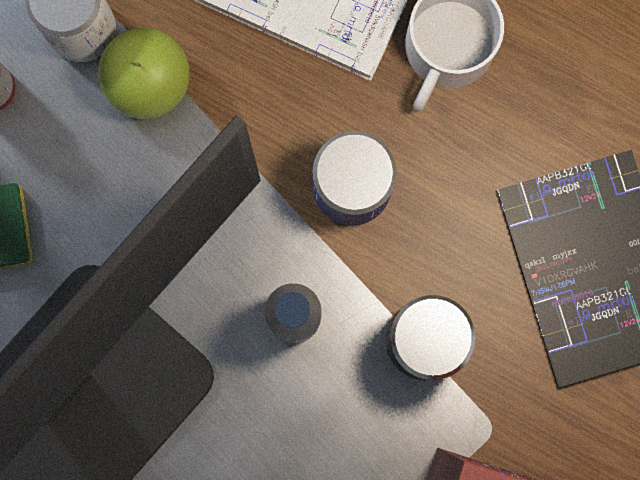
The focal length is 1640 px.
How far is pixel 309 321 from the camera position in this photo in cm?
141.6

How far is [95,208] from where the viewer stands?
5.077ft

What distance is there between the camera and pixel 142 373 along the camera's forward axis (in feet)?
5.000

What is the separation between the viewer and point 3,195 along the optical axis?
1.522 meters

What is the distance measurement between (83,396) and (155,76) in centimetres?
30.3

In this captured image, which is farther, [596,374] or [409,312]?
[596,374]

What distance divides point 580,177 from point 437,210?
137 mm

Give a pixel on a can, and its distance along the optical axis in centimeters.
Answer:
(353, 177), 144.0 centimeters

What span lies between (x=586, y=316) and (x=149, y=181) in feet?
1.404

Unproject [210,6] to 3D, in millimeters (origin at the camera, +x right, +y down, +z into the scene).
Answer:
(-104, -222, 1564)

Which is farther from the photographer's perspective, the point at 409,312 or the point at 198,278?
the point at 198,278

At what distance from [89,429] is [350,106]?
38.8cm

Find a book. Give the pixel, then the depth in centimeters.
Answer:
(581, 263), 153.3 centimeters

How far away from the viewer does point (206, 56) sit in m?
1.561

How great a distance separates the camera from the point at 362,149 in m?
1.442

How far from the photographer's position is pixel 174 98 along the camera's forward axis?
1503 mm

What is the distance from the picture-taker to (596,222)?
153.6 centimetres

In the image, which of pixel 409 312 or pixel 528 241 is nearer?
pixel 409 312

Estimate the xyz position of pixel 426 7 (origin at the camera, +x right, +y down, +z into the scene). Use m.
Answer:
(0.100, -0.219, 1.551)
